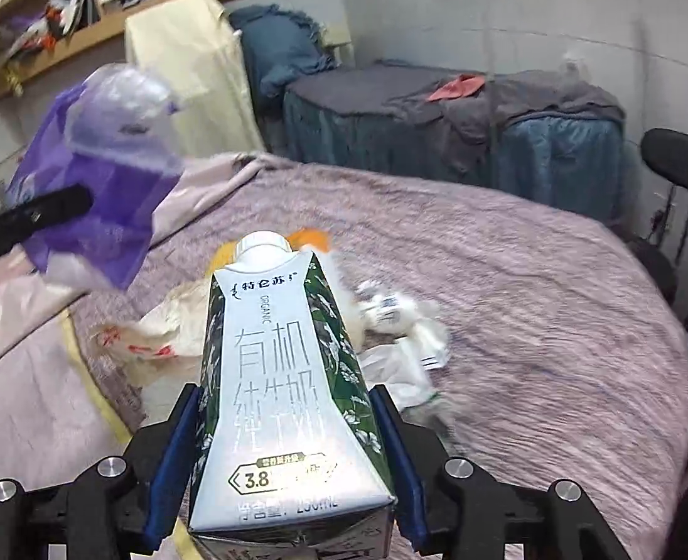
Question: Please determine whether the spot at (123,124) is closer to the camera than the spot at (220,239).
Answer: yes

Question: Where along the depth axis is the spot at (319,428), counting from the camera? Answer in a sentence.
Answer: Seen from the camera, the spot at (319,428) lies at a depth of 8.7 centimetres.

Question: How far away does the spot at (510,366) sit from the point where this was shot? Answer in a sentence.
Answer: From the lens, the spot at (510,366) is about 24.3 centimetres away.

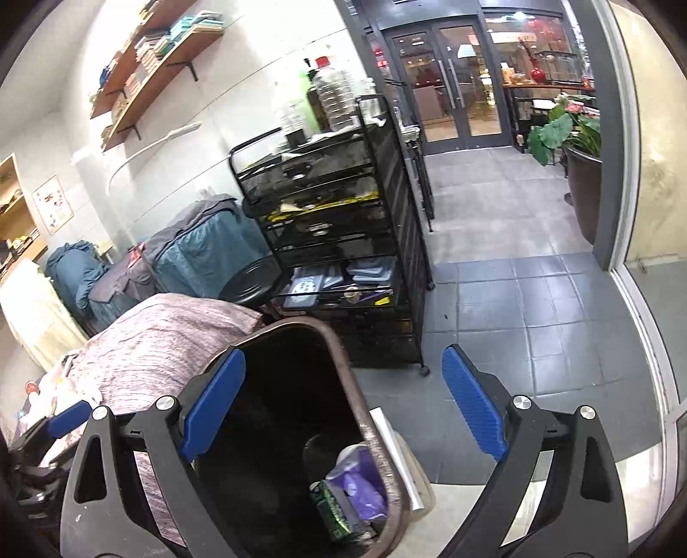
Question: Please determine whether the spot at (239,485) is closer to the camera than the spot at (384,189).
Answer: yes

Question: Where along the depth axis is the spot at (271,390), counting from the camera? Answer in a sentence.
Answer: Seen from the camera, the spot at (271,390) lies at a depth of 38.1 centimetres.

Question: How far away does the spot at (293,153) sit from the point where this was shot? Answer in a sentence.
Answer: From the lens, the spot at (293,153) is about 50.2 centimetres away.

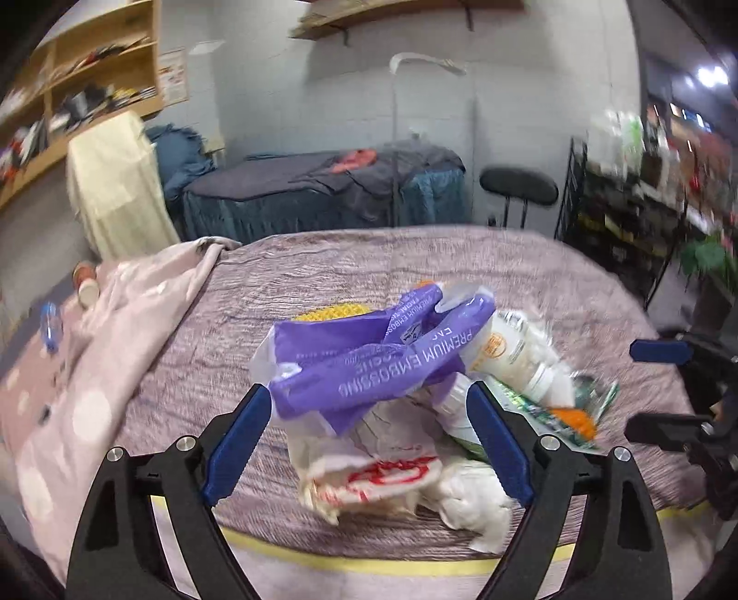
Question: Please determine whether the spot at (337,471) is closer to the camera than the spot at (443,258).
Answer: yes

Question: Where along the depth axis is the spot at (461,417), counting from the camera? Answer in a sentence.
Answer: Seen from the camera, the spot at (461,417) lies at a depth of 15.4 centimetres.

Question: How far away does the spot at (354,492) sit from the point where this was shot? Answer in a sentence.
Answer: From the lens, the spot at (354,492) is about 11.6 centimetres away.

